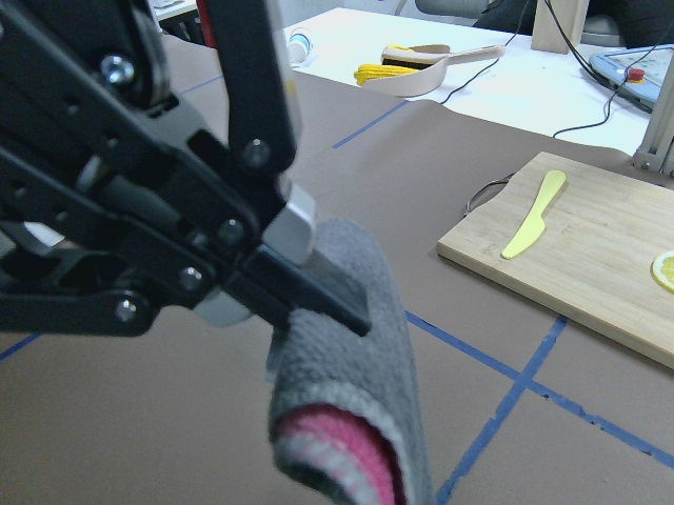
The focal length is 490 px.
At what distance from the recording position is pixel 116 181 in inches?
4.82

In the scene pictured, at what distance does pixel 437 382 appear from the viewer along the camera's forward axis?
410mm

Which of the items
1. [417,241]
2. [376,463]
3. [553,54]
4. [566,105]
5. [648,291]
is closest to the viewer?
[376,463]

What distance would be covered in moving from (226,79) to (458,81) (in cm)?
112.2

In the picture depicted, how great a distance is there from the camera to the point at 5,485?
0.375 metres

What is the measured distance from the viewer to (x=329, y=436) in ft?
0.416

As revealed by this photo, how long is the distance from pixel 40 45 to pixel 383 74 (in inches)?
41.90

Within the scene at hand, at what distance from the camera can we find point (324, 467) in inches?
4.90

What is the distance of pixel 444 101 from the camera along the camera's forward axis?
1059 mm

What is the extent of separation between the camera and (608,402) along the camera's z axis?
38.2 cm

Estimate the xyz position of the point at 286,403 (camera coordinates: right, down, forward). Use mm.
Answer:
(-14, 40, 128)

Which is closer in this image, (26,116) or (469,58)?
(26,116)

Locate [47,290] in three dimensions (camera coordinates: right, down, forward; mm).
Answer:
(-82, 11, 137)

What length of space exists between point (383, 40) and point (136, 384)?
1227 millimetres

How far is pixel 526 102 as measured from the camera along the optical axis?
102.1cm

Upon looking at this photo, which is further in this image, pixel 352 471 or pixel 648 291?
pixel 648 291

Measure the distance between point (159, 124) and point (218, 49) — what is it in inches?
0.91

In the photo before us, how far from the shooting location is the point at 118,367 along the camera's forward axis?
45.3cm

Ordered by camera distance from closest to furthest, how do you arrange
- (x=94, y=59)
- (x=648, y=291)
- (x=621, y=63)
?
(x=94, y=59) < (x=648, y=291) < (x=621, y=63)

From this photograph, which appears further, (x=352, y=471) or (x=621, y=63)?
(x=621, y=63)

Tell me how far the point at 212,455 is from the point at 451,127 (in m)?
0.572

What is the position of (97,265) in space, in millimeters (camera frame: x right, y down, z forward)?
(-71, 4, 143)

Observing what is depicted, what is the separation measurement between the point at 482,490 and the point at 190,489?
212 mm
